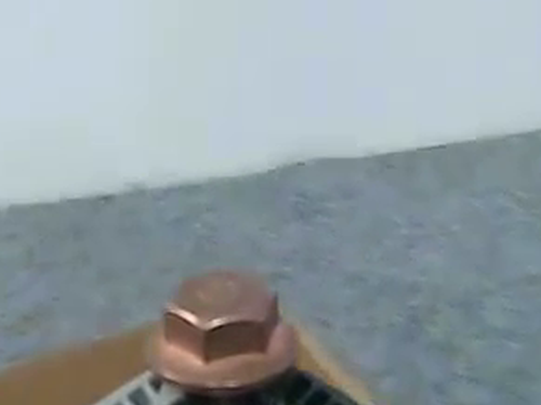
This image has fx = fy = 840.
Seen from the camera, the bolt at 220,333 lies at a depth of 11.0 centimetres.
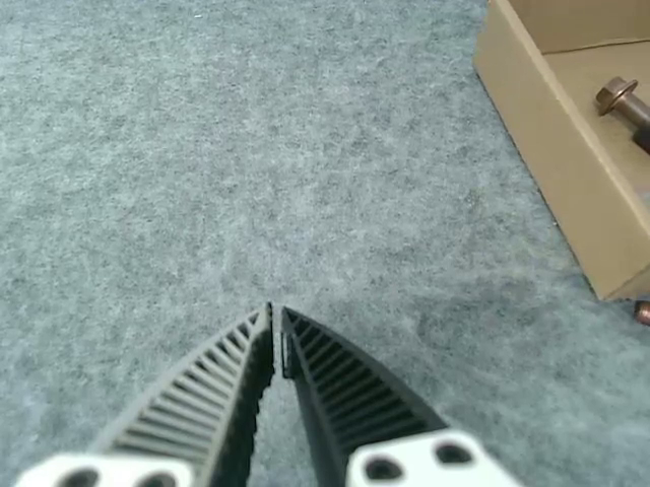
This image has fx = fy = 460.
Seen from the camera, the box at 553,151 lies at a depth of 20.5 centimetres.
